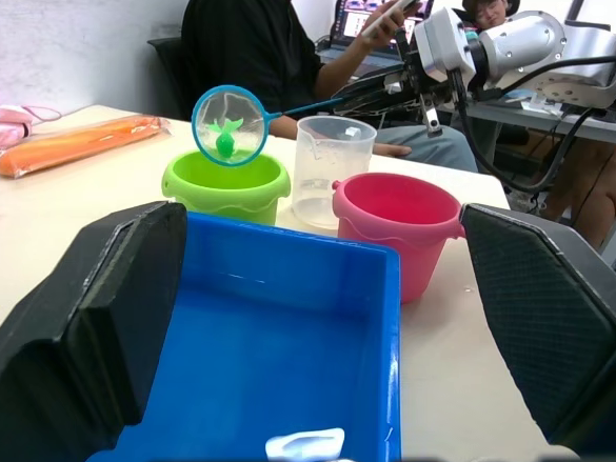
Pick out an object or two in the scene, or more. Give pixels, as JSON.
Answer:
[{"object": "clear cup", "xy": [334, 169]}]

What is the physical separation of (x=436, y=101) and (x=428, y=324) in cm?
20.9

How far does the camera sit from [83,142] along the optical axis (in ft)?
2.02

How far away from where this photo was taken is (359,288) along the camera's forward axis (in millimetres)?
325

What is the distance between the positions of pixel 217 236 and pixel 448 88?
0.808ft

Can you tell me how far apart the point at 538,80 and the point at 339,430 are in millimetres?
366

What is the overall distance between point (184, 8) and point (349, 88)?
0.80 meters

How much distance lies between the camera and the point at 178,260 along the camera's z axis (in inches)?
3.67

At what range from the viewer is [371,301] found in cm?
32.4

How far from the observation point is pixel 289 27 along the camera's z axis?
1.11 meters

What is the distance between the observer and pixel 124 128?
26.81 inches

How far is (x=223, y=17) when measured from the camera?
943 millimetres

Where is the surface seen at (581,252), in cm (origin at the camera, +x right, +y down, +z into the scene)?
(4.5, 0.3, 6.8)

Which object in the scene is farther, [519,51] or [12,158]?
[12,158]

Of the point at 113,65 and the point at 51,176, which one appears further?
the point at 113,65

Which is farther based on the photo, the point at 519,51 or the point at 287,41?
the point at 287,41

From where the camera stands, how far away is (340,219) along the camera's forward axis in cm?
35.4

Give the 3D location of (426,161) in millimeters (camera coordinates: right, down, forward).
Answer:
(304, -178, 1069)
